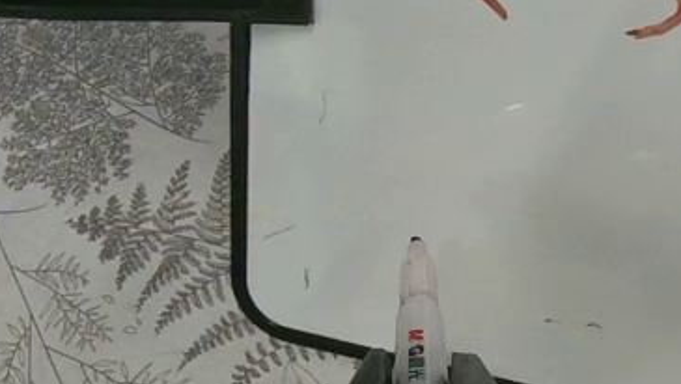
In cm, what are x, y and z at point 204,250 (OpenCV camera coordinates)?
(-5.3, 2.4, 32.7)

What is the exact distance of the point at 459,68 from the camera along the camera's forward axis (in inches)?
8.81

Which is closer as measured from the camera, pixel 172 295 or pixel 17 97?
pixel 172 295

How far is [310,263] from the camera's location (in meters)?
0.26

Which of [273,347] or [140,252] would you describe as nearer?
[273,347]

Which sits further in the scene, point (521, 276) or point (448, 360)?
point (521, 276)

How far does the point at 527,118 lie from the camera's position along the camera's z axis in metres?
0.22

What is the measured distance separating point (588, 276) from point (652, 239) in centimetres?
2.2

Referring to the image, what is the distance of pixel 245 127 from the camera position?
0.825 feet

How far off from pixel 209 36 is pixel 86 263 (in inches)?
4.73

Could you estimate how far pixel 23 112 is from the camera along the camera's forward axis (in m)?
0.37

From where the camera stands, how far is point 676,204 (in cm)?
21.7

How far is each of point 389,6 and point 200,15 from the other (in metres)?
0.05

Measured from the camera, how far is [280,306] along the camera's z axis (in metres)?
0.27

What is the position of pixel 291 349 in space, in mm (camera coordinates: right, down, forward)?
(-18, 59, 300)

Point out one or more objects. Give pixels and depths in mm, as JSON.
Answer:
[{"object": "white marker", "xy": [415, 349], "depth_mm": 149}]

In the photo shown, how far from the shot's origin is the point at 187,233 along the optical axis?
1.087ft

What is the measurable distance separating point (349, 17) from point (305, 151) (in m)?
0.04
